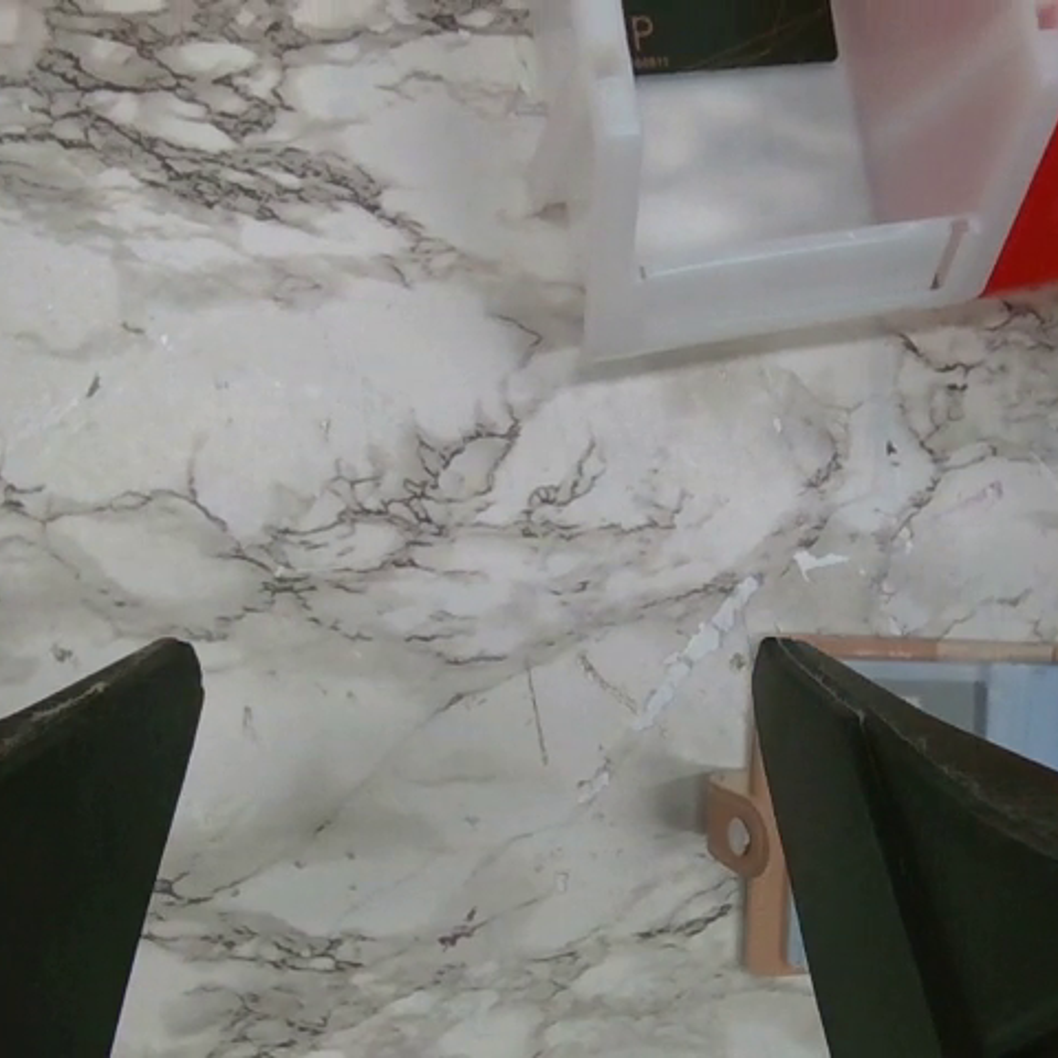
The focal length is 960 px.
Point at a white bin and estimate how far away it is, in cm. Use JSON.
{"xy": [794, 197], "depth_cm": 29.7}
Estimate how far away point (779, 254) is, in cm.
24.7
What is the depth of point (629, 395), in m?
0.29
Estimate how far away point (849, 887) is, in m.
0.11
